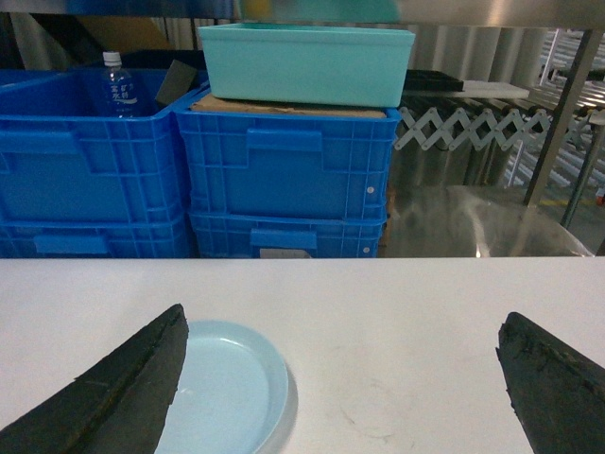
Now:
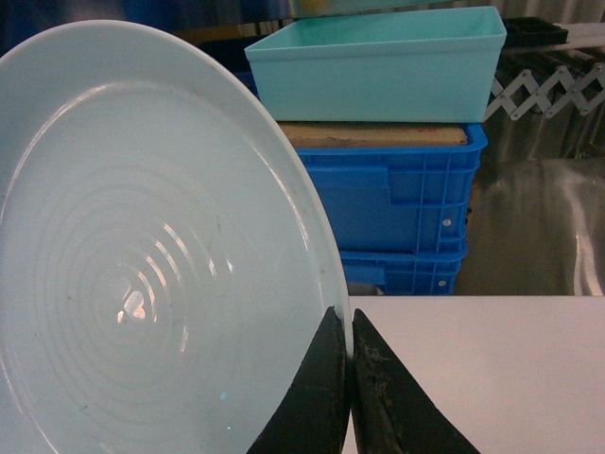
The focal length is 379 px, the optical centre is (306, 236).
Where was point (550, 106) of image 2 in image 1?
[452, 140]
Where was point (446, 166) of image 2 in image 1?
[370, 135]
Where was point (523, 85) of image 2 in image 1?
[430, 120]
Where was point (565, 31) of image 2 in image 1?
[462, 82]
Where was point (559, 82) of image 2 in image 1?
[458, 121]
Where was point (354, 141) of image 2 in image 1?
[293, 113]
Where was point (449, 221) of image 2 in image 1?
[372, 189]
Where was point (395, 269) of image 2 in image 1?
[326, 234]
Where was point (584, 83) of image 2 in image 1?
[477, 124]
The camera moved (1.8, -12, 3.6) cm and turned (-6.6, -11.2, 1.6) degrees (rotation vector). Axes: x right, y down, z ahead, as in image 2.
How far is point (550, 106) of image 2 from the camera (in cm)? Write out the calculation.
Match in image 1: (452, 140)
Lens distortion: small
Corrected for the turn = (452, 140) rotated by (6.6, 11.2, -1.6) degrees = (550, 73)
Parallax in y = 73 − 106 = -33 px
Pixels from centre = 73 − 236 = -163 px
Depth = (focal length × move down − pixels from centre × move ahead) ÷ parallax = (379 × (-12) − (-163) × 3.6) ÷ (-33) = (-4548 − (-586.8)) ÷ (-33) = -3961.2 ÷ (-33) = 120.0 cm
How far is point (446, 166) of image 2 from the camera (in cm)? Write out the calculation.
Match in image 1: (370, 135)
Lens distortion: small
Corrected for the turn = (370, 135) rotated by (6.6, 11.2, -1.6) degrees = (450, 76)
Parallax in y = 76 − 166 = -90 px
Pixels from centre = 76 − 236 = -160 px
Depth = (focal length × move down − pixels from centre × move ahead) ÷ parallax = (379 × (-12) − (-160) × 3.6) ÷ (-90) = (-4548 − (-576)) ÷ (-90) = -3972 ÷ (-90) = 44.1 cm
